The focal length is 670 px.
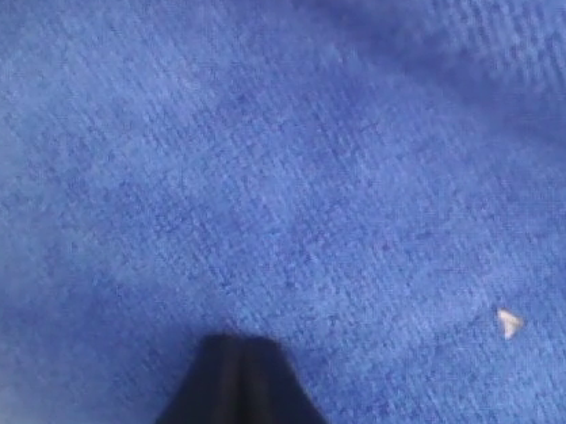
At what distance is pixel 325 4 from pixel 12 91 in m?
0.046

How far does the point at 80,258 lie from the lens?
10.1cm

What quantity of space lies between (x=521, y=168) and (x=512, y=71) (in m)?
0.015

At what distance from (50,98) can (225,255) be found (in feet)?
0.112

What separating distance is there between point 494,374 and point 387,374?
16 mm

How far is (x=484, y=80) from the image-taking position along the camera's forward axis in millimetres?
91

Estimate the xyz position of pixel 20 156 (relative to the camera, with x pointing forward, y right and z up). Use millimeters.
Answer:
(97, -39, 8)

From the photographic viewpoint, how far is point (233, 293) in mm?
102

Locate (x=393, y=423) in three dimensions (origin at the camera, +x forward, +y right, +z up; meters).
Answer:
(0.109, 0.018, -0.034)

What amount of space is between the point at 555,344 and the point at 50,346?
78 mm

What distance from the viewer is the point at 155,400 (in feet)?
0.351

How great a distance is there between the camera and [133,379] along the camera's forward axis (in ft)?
0.348

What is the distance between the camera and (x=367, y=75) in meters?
0.095

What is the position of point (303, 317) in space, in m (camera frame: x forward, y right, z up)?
(0.103, 0.003, -0.016)

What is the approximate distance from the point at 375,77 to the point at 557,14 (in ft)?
0.077

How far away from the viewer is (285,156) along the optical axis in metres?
0.096

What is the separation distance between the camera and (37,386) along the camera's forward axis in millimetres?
106

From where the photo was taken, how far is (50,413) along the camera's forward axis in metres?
0.107
